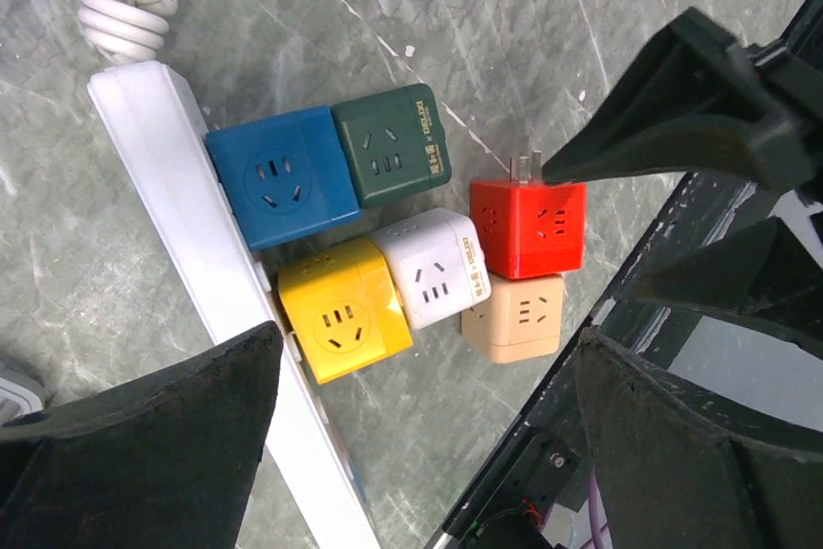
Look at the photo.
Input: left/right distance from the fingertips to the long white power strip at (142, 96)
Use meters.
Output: left by 0.117
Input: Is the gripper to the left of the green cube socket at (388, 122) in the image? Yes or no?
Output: no
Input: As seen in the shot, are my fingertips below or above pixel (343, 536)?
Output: above
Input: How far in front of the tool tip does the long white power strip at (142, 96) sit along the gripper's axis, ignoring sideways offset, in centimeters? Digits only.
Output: 9.6
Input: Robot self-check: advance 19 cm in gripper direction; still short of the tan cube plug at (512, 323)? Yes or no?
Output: no
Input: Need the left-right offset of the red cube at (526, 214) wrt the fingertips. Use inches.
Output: right by 2.1
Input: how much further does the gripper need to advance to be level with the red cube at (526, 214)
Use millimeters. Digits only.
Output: 146
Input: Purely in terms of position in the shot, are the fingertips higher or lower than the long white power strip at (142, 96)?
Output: lower
